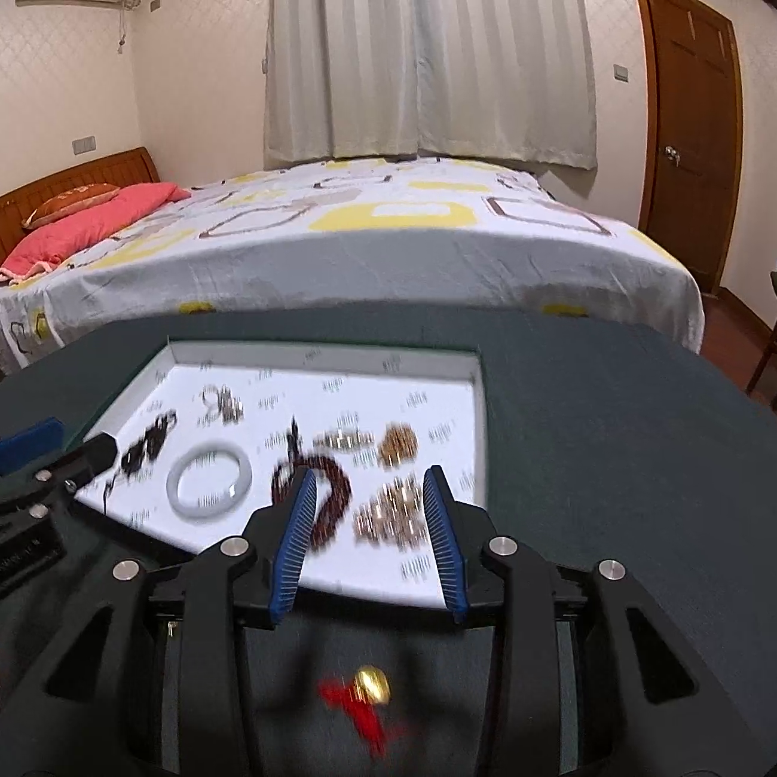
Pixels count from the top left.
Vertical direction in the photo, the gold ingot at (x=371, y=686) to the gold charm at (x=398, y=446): up.
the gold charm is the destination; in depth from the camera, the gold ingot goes farther
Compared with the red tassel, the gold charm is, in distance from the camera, farther.
